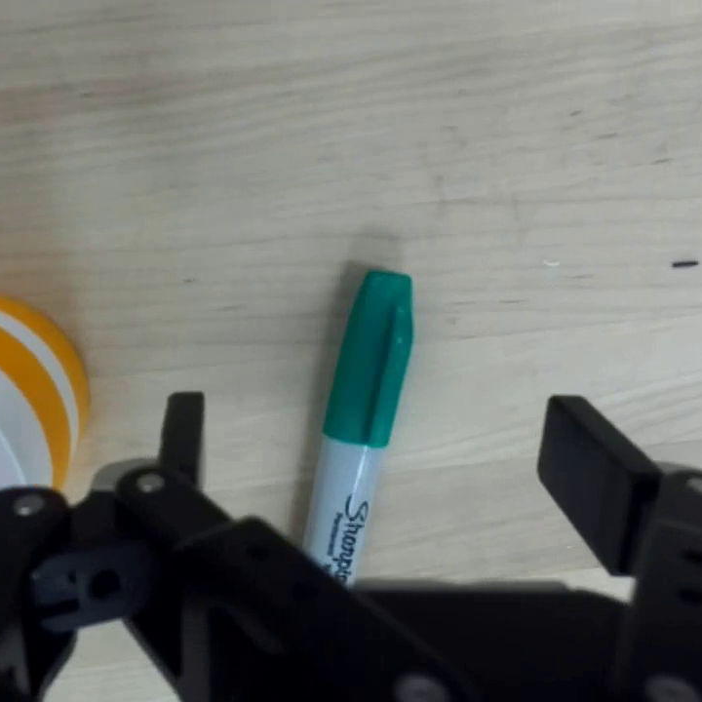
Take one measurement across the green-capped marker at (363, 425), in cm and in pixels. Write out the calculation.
Real size ≈ 2.0 cm
Edge pixels: (326, 417), (390, 432)
Size in pixels = √((390 - 326)² + (432 - 417)²) = 66 px
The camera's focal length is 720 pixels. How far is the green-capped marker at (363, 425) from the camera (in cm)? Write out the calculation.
Depth = focal length · real size / size in pixels = 720 · 2.0 / 66 = 21.8 cm
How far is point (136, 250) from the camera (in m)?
0.214
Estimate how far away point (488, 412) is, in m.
0.230
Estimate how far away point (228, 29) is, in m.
0.201
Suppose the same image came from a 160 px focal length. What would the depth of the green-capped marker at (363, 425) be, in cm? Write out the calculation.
Depth = focal length · real size / size in pixels = 160 · 2.0 / 66 = 4.8 cm
